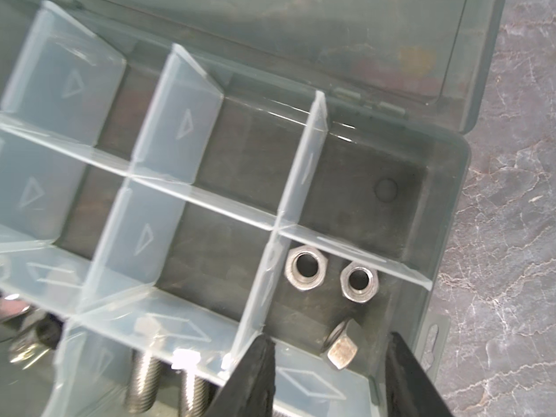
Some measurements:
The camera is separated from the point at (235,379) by 85 mm.
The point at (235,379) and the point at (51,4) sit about 189 mm from each other.
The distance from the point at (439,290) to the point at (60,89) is 244 mm.
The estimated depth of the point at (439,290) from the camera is 170 mm.
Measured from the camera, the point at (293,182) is 134 mm away.
